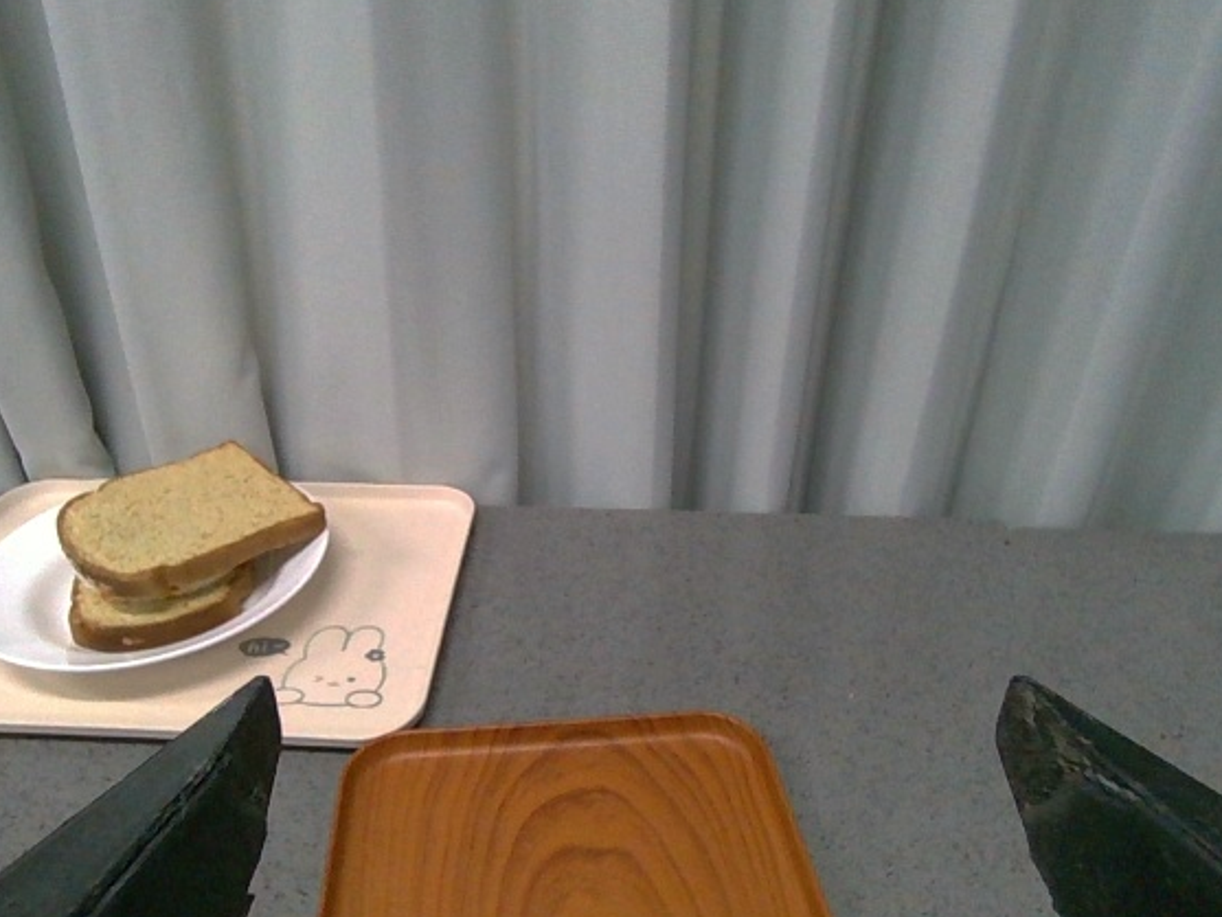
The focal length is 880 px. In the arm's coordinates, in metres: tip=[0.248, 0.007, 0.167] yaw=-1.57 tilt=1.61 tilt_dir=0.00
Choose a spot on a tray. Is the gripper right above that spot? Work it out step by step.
Tray: pixel (615, 865)
Going straight down, the gripper lands: below the picture
Gap right in the picture ~ 0.015 m
Gap up in the picture ~ 0.203 m
Picture right, in the arm's axes = (cos(yaw), sin(yaw)) = (cos(-1.57), sin(-1.57)) = (0.001, -1.000)
Picture up, in the arm's axes = (-sin(yaw), cos(yaw)) = (1.000, 0.001)
Move = gap right * picture right + gap up * picture up = 0.015 * (0.001, -1.000) + 0.203 * (1.000, 0.001) = (0.203, -0.015) m
New position = tip + move = (0.248, 0.007) + (0.203, -0.015) = (0.451, -0.008) m
Distance to move = sqrt(0.203**2 + (-0.015)**2) = 0.204 m
Lined up (within 0.02 m)? 0.204 >= 0.02, so no
